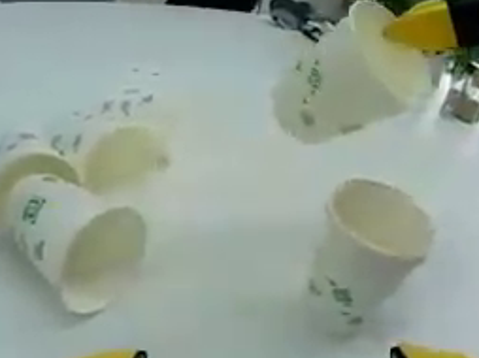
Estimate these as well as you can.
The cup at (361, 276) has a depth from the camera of 22.1 centimeters.
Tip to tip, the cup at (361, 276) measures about 9.4 centimeters.
